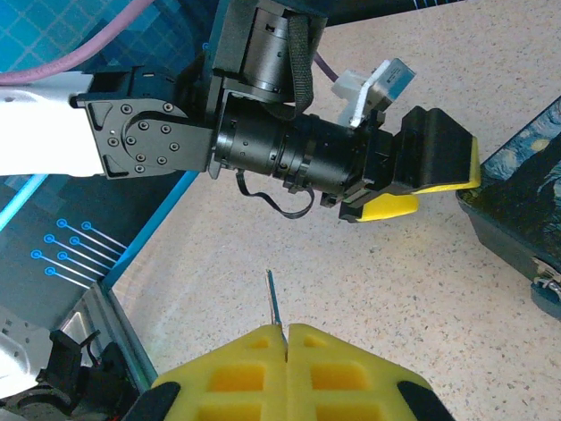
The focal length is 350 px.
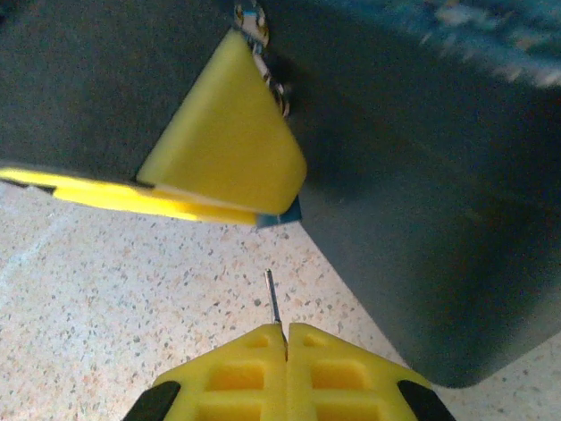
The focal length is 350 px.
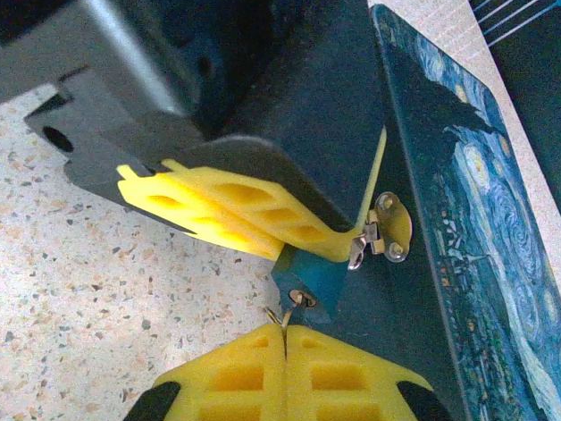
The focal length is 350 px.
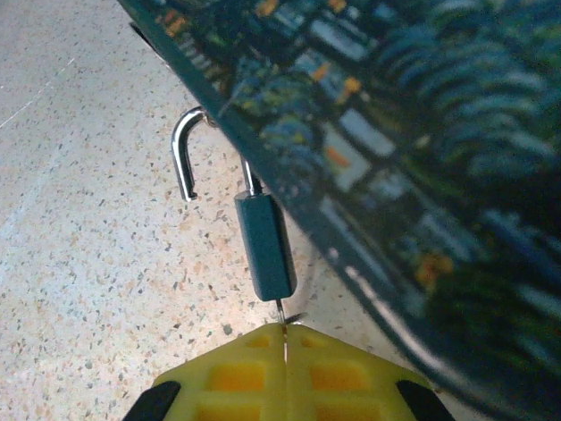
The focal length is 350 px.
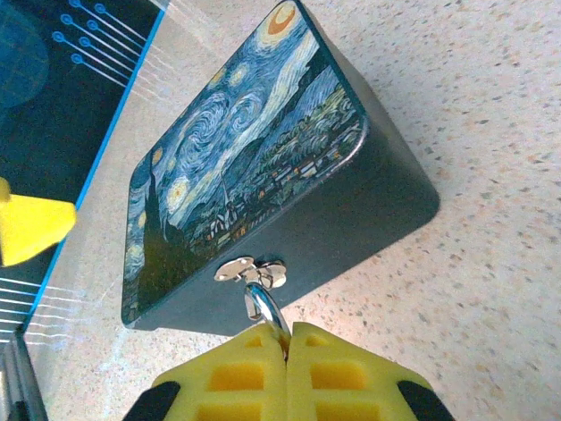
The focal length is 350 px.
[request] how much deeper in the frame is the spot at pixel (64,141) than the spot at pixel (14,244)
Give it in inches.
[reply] 16.1 inches
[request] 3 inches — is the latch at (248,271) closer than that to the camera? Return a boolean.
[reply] false
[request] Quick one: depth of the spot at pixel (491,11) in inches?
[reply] 7.4 inches
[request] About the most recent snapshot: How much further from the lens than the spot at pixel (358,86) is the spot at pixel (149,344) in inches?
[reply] 5.9 inches
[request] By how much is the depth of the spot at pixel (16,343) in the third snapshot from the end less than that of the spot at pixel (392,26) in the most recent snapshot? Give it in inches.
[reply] 5.0 inches
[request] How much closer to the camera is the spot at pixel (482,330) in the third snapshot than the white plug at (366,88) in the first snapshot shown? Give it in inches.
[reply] 6.4 inches
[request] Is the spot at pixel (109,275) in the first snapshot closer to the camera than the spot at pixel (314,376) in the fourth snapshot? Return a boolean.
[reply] false
